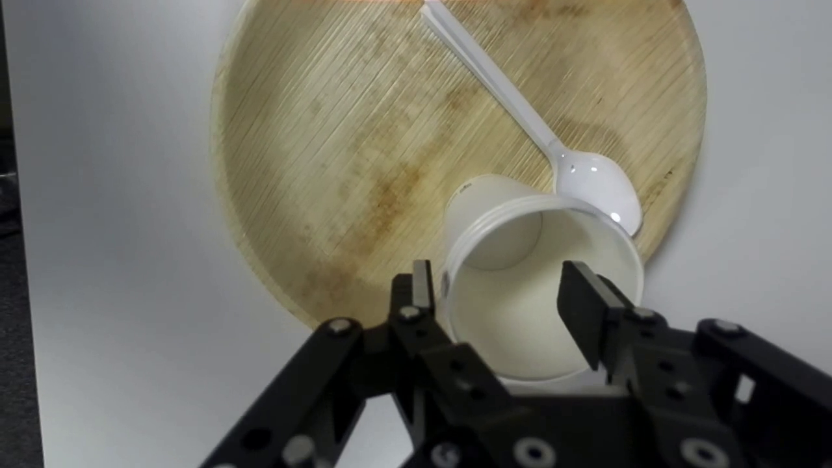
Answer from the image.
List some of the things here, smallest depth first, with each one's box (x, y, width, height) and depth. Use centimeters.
- round wooden plate: [212, 0, 494, 326]; 24.7 cm
- white plastic spoon: [421, 0, 221, 235]; 24.8 cm

